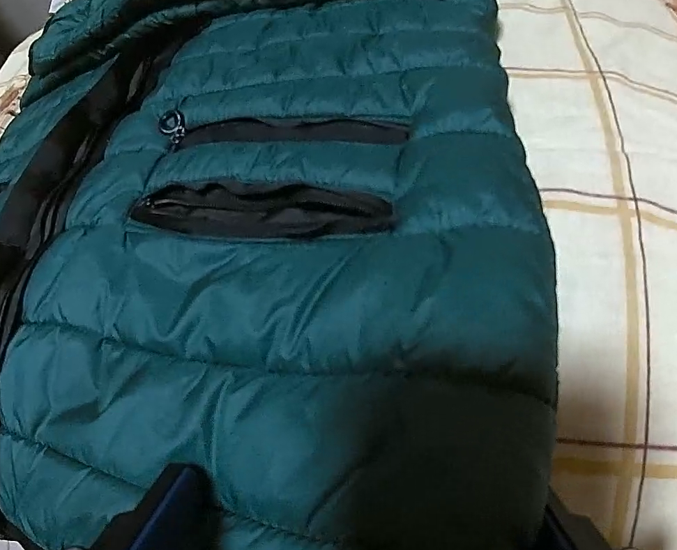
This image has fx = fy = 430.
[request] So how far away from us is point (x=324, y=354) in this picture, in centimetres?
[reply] Looks like 10.6 cm.
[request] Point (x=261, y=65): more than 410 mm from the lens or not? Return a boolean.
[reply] False
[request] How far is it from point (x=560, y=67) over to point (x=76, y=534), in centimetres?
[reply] The distance is about 30.1 cm.
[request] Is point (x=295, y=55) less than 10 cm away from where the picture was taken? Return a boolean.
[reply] False
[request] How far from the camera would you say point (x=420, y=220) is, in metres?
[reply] About 0.122 m from the camera.
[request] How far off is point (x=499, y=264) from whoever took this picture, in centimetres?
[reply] I'd estimate 10.4 cm.
